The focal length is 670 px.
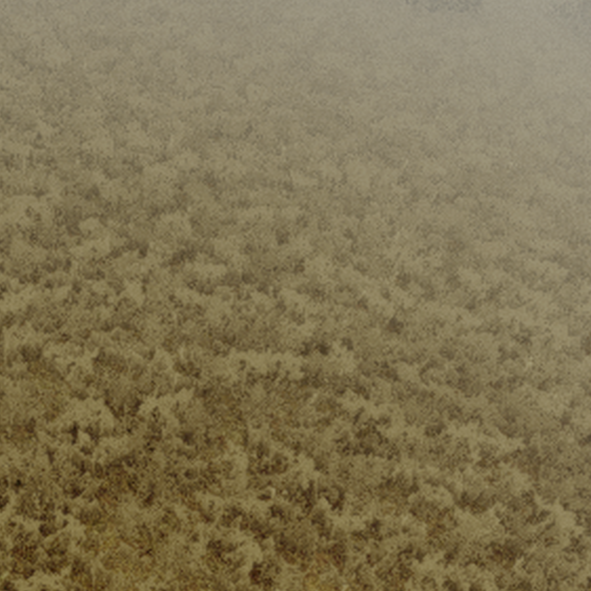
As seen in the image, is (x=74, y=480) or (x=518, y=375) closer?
(x=74, y=480)

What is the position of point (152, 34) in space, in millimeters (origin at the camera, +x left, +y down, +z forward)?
(4192, -7294, 19667)

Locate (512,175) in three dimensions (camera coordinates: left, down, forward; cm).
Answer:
(-486, -268, 1768)

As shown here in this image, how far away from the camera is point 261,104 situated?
16.5 meters

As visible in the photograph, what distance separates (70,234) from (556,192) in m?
10.8

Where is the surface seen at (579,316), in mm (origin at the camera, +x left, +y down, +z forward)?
(-4677, 466, 12735)

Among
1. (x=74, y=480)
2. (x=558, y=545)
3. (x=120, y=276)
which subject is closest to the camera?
(x=74, y=480)

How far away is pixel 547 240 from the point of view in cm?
1419

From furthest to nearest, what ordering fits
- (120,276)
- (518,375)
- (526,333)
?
(526,333)
(518,375)
(120,276)

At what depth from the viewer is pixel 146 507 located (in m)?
7.13

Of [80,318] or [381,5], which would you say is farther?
[381,5]

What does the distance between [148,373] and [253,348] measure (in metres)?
1.60

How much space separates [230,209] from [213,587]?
7434 millimetres

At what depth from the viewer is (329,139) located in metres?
16.0

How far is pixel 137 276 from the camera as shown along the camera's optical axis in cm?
1047

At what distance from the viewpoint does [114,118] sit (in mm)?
15134

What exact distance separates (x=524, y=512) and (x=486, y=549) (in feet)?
3.21

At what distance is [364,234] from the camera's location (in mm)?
13061

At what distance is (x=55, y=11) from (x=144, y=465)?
1626 centimetres

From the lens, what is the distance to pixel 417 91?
19.4 metres

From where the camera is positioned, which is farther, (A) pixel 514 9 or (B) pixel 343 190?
(A) pixel 514 9

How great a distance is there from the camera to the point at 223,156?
13.5 metres

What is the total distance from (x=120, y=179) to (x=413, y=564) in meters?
8.36
